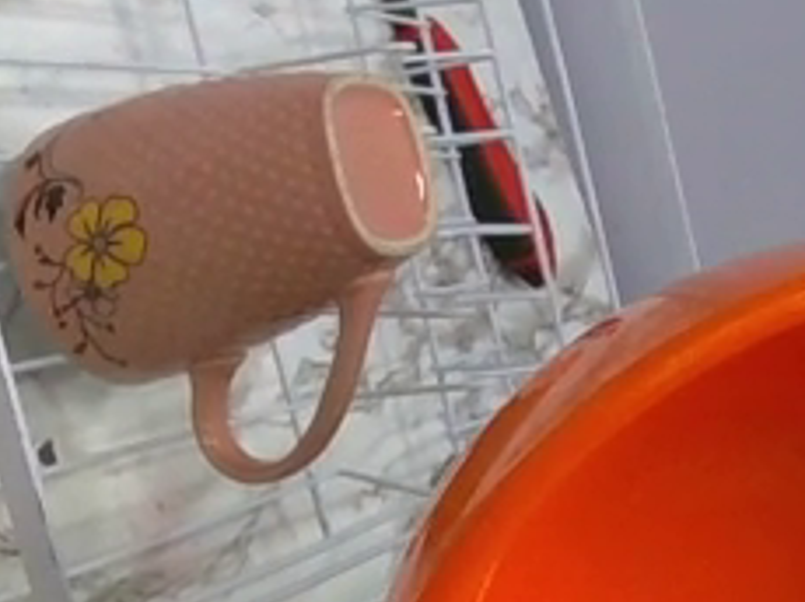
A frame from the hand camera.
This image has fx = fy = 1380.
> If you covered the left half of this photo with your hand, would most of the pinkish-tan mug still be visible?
no
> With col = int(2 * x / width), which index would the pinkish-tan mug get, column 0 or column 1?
column 0
